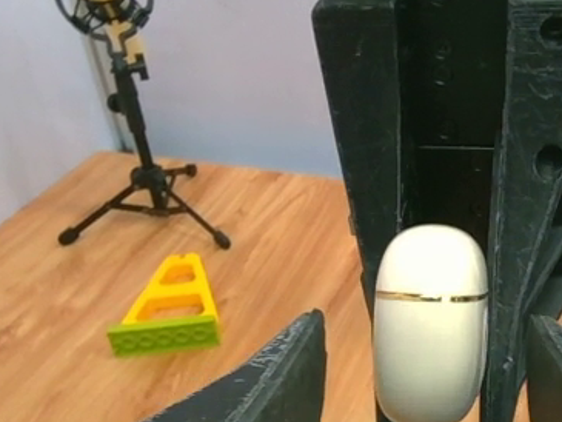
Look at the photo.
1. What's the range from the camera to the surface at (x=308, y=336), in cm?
13 centimeters.
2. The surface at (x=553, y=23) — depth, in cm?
16 centimeters.
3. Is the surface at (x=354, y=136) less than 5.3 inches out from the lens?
Nope.
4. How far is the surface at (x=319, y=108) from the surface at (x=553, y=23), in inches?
30 inches.
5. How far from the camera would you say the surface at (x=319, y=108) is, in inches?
36 inches.
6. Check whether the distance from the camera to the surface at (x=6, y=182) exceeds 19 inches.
Yep.
